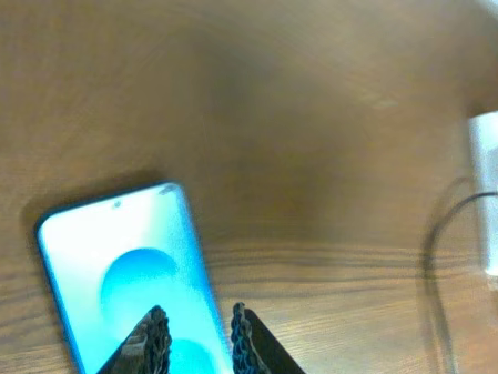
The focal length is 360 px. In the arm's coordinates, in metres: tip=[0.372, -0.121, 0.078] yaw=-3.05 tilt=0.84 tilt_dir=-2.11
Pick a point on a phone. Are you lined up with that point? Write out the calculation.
Phone: at (118, 243)
Where the gripper would land if lowered straight down: (105, 304)
Offset right in the image ~ 0.004 m
Offset up in the image ~ 0.027 m
Image right, in the arm's axes = (cos(yaw), sin(yaw)) = (cos(-3.05), sin(-3.05)) = (-0.996, -0.091)
Image up, in the arm's axes = (-sin(yaw), cos(yaw)) = (0.091, -0.996)
Move = offset right * image right + offset up * image up = 0.004 * (-0.996, -0.091) + 0.027 * (0.091, -0.996) = (-0.002, -0.027) m
Goal = tip + move = (0.372, -0.121) + (-0.002, -0.027) = (0.370, -0.148) m
Distance to move = sqrt((-0.002)**2 + (-0.027)**2) = 0.027 m
Lined up (within 0.02 m)? 0.027 >= 0.02, so no
